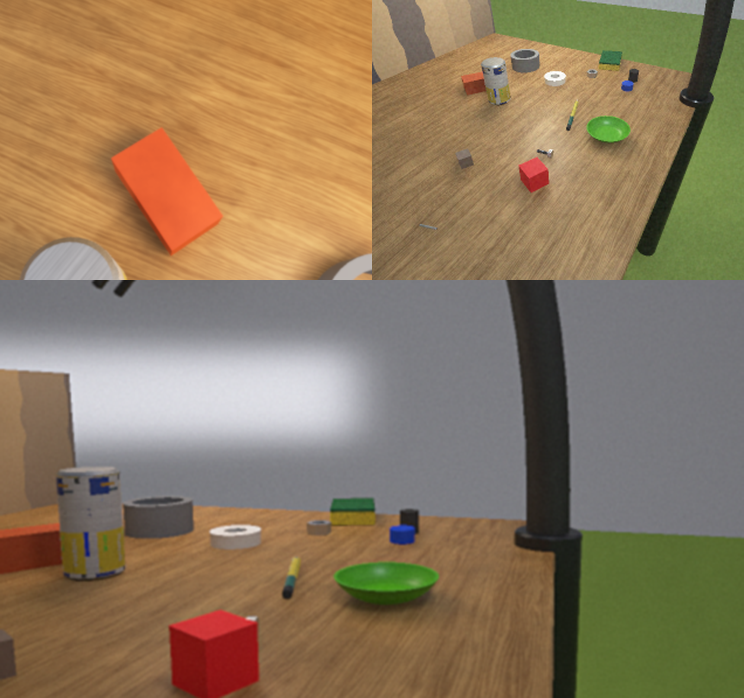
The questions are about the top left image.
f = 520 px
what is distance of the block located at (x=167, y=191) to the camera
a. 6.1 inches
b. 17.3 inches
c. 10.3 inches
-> b. 17.3 inches
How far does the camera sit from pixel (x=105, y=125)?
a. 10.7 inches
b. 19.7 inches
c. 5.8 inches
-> b. 19.7 inches
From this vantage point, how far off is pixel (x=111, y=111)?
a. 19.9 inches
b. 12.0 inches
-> a. 19.9 inches
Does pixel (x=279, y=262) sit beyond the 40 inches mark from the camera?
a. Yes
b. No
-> b. No
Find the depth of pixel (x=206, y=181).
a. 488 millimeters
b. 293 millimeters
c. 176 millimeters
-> a. 488 millimeters
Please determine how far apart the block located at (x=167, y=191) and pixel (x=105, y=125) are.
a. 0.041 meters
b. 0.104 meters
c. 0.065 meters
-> b. 0.104 meters
